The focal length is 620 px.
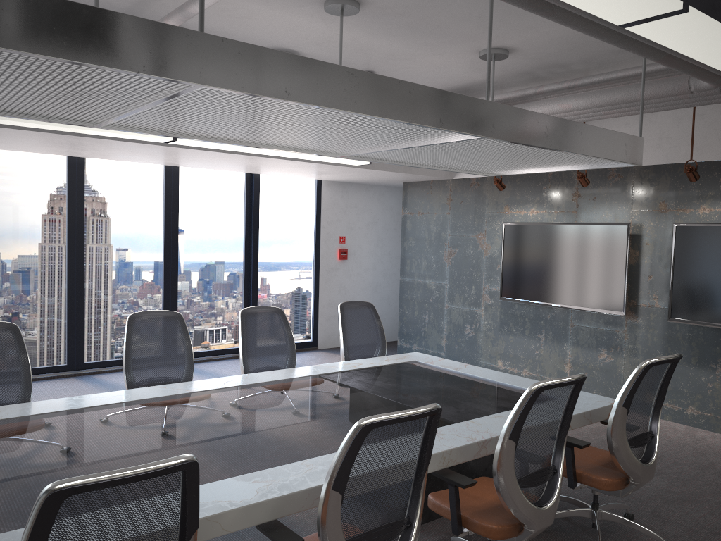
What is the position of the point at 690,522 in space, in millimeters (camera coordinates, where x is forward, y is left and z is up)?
(3949, -2086, -1592)

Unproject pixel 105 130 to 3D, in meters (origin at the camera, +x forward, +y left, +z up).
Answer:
(4.57, 1.87, 1.02)

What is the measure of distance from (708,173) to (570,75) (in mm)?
1589

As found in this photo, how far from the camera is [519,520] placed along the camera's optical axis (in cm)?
280

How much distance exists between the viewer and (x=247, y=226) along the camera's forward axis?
8.69 meters

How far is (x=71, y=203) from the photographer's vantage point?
7.25m

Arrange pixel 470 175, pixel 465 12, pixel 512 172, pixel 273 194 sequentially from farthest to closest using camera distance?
pixel 273 194 > pixel 470 175 > pixel 512 172 > pixel 465 12

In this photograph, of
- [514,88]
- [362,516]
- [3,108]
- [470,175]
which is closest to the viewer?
[362,516]

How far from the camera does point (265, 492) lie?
2.41 m

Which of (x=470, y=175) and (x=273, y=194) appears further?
(x=273, y=194)

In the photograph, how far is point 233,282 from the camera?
28.3 feet

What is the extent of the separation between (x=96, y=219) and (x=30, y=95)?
5.06 metres

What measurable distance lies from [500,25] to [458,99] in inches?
73.1

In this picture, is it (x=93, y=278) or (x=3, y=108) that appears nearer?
(x=3, y=108)

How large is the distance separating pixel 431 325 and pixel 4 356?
5.92 meters

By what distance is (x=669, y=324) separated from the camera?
617cm

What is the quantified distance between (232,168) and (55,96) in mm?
5130

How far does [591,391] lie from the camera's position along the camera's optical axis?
6.85m

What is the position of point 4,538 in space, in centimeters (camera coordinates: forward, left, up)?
(200, 114, -86)

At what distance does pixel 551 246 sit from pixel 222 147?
3868 millimetres

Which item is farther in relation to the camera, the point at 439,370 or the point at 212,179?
the point at 212,179

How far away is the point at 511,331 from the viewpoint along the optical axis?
7677 millimetres

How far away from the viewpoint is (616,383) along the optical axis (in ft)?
21.7
